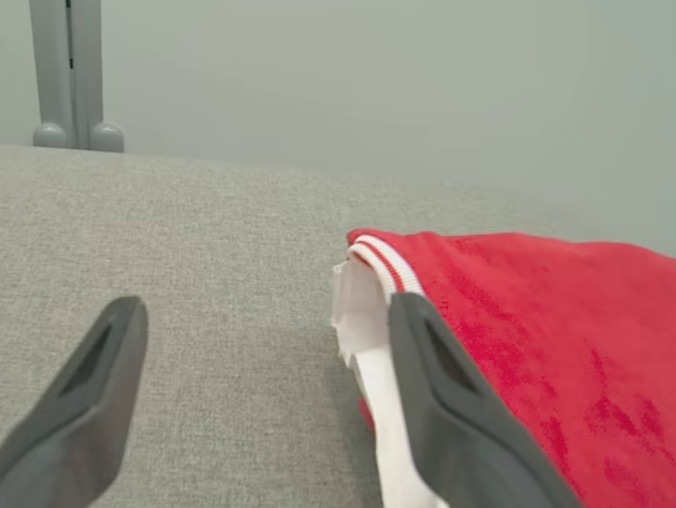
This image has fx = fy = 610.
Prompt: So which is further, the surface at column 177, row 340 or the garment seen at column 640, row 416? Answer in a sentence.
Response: Out of the surface at column 177, row 340 and the garment seen at column 640, row 416, the one further from the camera is the surface at column 177, row 340.

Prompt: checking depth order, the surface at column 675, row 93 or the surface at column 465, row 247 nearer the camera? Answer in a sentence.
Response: Measured from the camera, the closer of the surface at column 675, row 93 and the surface at column 465, row 247 is the surface at column 465, row 247.

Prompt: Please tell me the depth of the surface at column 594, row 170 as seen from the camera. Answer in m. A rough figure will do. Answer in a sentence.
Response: The depth of the surface at column 594, row 170 is 0.89 m.

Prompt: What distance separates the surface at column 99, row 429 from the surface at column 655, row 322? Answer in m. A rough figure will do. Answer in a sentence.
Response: The Euclidean distance from the surface at column 99, row 429 to the surface at column 655, row 322 measures 0.19 m.

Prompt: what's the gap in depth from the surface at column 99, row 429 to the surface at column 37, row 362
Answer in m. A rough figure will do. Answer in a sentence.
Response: How much farther the surface at column 37, row 362 is than the surface at column 99, row 429 from the camera: 0.14 m.

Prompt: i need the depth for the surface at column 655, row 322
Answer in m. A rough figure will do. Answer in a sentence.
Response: Seen from the camera, the surface at column 655, row 322 lies at a depth of 0.22 m.

